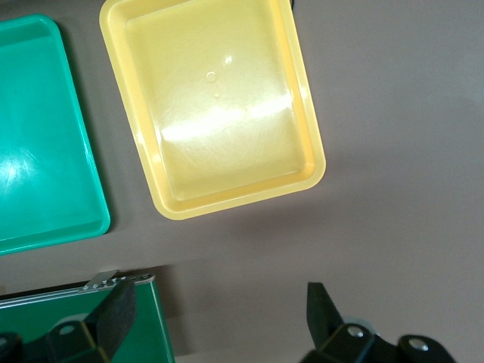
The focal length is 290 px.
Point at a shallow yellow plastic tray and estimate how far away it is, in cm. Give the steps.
Position in the image: (210, 73)
Opposite edges: (127, 113), (305, 73)
Size in pixels = sqrt((305 - 127)**2 + (113 - 73)**2) = 182 px
True size ~ 26.3 cm
Depth = focal length * true size / size in pixels = 290 * 26.3 / 182 = 41.9 cm
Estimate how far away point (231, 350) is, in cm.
50.8
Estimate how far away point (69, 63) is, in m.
0.45
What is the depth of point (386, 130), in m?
0.45
